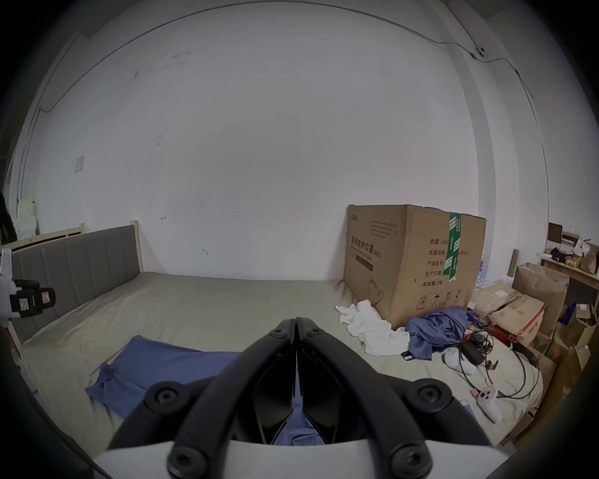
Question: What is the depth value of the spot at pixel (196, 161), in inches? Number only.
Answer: 39.7

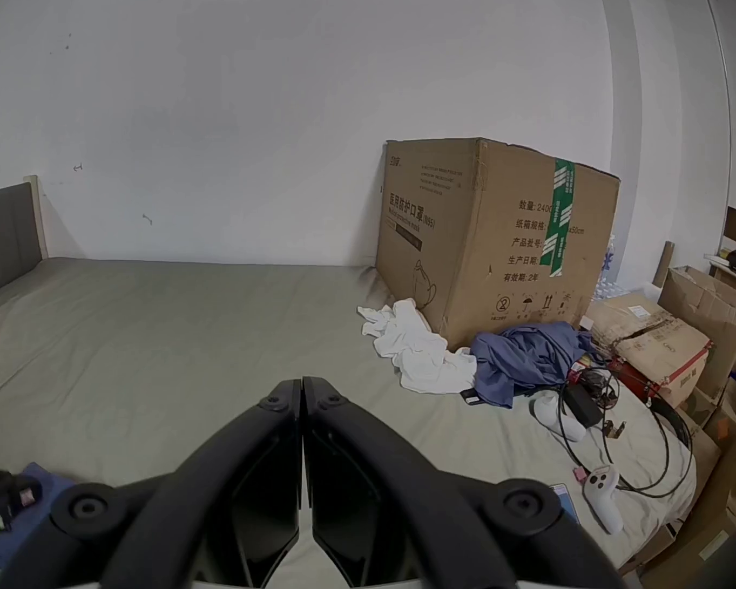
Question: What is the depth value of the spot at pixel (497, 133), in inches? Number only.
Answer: 44.3

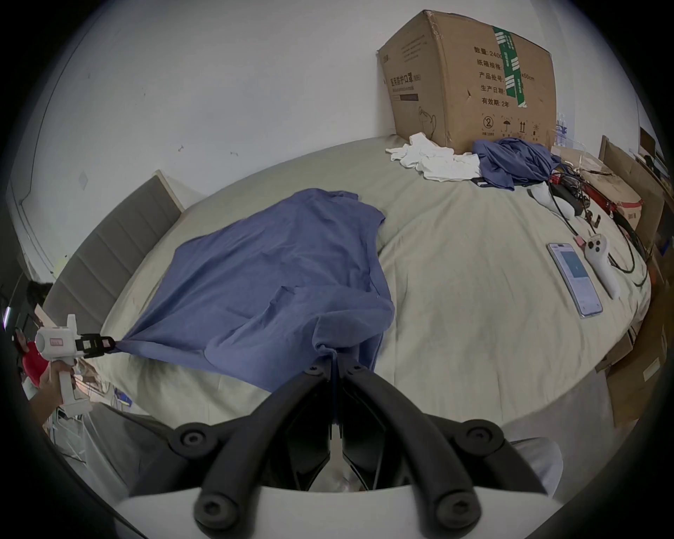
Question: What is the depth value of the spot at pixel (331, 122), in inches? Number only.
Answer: 34.3

